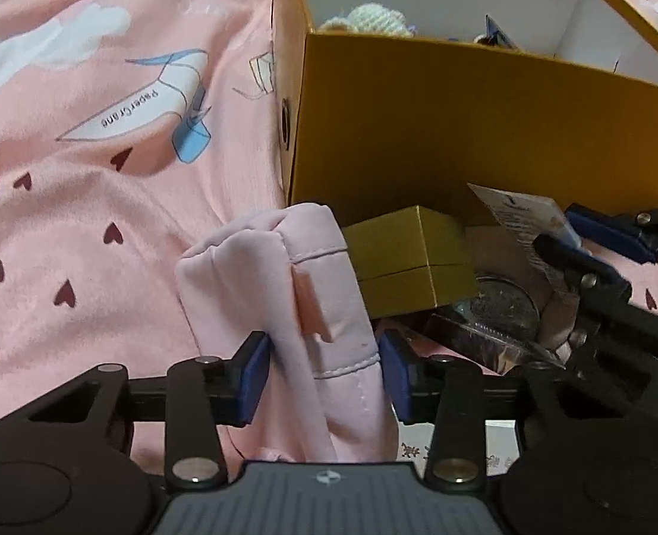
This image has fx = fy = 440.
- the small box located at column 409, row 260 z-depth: 7.1 inches
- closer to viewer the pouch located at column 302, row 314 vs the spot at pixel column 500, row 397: The spot at pixel column 500, row 397
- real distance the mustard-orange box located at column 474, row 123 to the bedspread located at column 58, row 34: 11.5 inches
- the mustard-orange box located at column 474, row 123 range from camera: 7.2 inches
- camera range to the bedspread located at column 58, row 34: 9.7 inches
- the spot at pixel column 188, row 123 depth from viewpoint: 11.0 inches
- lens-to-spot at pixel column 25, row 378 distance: 5.0 inches
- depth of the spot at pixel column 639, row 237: 6.2 inches
